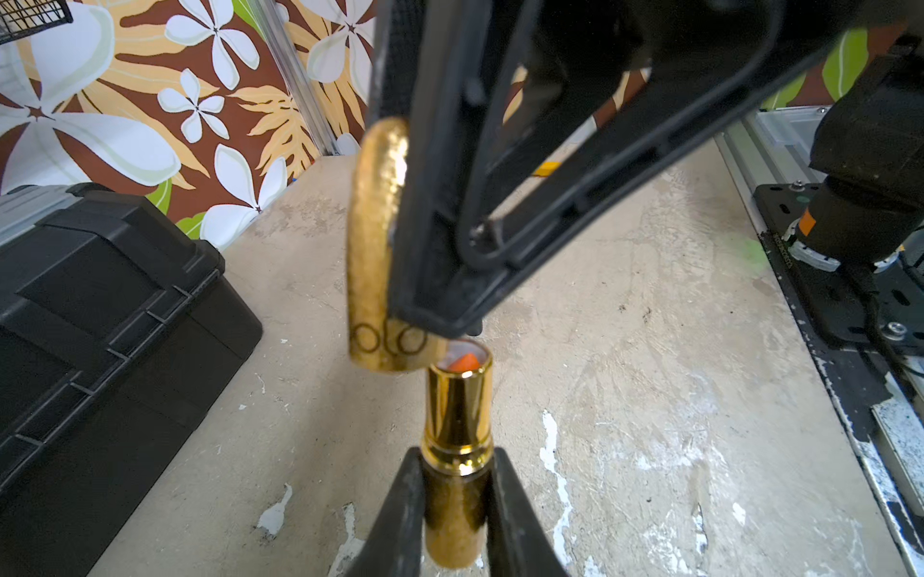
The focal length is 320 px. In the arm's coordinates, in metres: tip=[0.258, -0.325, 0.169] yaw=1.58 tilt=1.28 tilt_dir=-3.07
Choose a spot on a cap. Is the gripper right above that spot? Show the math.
Cap: pixel (373, 240)
Going straight down, the gripper lands at: (459, 466)
Gap right in the picture ≈ 0.000 m
Gap up in the picture ≈ 0.008 m
Picture right, in the arm's axes = (cos(yaw), sin(yaw)) = (cos(1.58), sin(1.58)) = (-0.009, 1.000)
Picture up, in the arm's axes = (-sin(yaw), cos(yaw)) = (-1.000, -0.009)
Move = gap right × picture right + gap up × picture up = 0.000 × (-0.009, 1.000) + 0.008 × (-1.000, -0.009) = (-0.008, 0.000) m
Goal = tip + move = (0.258, -0.325) + (-0.008, 0.000) = (0.250, -0.325) m
Length of the move = √((-0.008)² + 0.000²) = 0.008 m
Lined up (within 0.02 m)? 0.008 < 0.02, so yes
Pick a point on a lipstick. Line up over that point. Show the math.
Lipstick: pixel (458, 415)
Going straight down, the gripper lands at: (459, 466)
Gap right in the picture ≈ 0.005 m
Gap up in the picture ≈ 0.001 m
Picture right, in the arm's axes = (cos(yaw), sin(yaw)) = (cos(1.58), sin(1.58)) = (-0.009, 1.000)
Picture up, in the arm's axes = (-sin(yaw), cos(yaw)) = (-1.000, -0.009)
Move = gap right × picture right + gap up × picture up = 0.005 × (-0.009, 1.000) + 0.001 × (-1.000, -0.009) = (-0.001, 0.005) m
Goal = tip + move = (0.258, -0.325) + (-0.001, 0.005) = (0.257, -0.320) m
Length of the move = √((-0.001)² + 0.005²) = 0.005 m
Lined up before moving (within 0.02 m)? 0.005 < 0.02, so yes
